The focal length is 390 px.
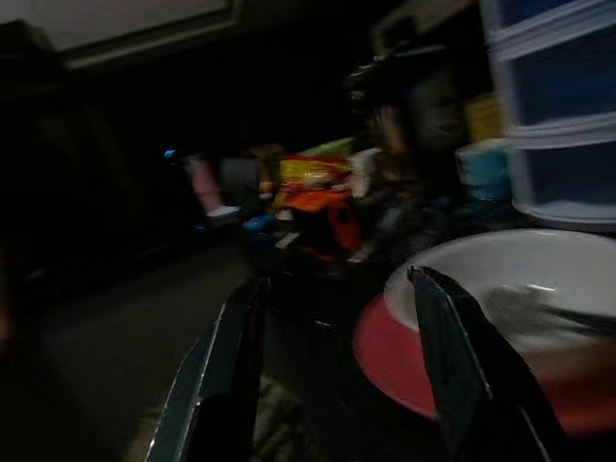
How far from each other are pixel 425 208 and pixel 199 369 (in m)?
0.62

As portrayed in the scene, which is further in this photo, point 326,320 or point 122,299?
point 122,299

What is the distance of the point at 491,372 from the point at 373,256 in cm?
47.5

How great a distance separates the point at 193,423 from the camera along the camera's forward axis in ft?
0.20

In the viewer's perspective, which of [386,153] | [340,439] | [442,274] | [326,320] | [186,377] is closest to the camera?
[186,377]

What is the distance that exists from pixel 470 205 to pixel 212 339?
0.61m

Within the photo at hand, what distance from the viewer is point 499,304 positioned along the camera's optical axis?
302 millimetres

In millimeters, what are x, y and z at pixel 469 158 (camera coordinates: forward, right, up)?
(605, 247, 97)

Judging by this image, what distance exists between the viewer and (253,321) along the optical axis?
0.283 feet

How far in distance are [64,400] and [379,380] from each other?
0.89 metres

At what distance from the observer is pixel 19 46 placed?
92.6cm

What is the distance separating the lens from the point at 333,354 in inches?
13.58

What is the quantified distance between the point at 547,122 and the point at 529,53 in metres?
0.09

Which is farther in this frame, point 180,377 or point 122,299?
point 122,299

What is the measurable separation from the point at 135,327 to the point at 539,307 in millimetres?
901

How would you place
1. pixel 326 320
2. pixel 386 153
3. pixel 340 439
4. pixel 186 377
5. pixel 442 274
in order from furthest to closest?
pixel 386 153 → pixel 326 320 → pixel 340 439 → pixel 442 274 → pixel 186 377

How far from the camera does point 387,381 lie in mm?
268

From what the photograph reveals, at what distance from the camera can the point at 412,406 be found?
0.24m

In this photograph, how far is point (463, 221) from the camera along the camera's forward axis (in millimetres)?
564

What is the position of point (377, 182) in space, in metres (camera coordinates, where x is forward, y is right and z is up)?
(0.822, 0.141, 0.081)

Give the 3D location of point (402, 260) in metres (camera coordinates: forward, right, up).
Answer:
(0.497, 0.117, -0.051)

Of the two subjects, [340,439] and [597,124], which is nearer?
[340,439]

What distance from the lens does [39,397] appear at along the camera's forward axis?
847 mm
